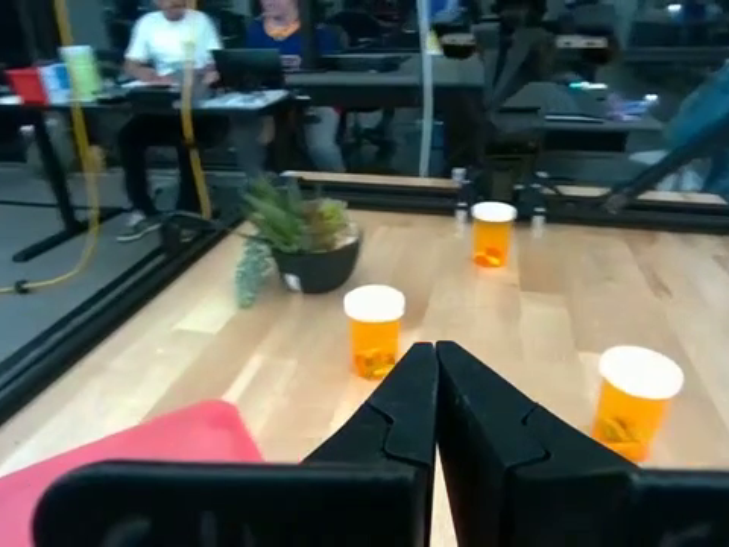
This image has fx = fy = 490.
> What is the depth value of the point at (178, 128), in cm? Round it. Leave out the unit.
236
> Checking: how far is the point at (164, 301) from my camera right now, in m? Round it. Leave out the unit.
0.52
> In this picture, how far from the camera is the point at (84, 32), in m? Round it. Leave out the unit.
3.46
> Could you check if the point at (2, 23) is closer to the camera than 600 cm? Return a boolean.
True
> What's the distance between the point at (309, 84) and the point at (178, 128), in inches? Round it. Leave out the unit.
61
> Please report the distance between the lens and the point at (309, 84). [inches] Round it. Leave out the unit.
41
